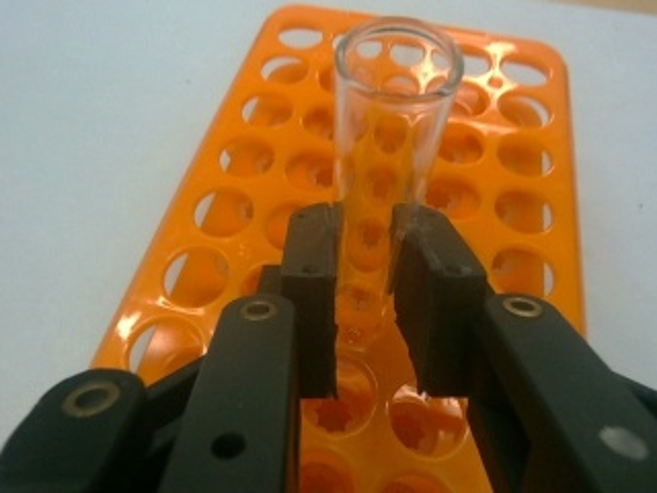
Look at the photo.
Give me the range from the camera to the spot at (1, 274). around 17.8 cm
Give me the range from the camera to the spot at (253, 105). around 16.3 cm
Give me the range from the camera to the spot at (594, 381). around 5.7 cm
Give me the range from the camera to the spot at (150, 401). around 6.3 cm
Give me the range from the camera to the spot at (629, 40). around 25.7 cm
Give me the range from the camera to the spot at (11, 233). around 18.8 cm
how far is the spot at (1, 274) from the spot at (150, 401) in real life around 15.7 cm
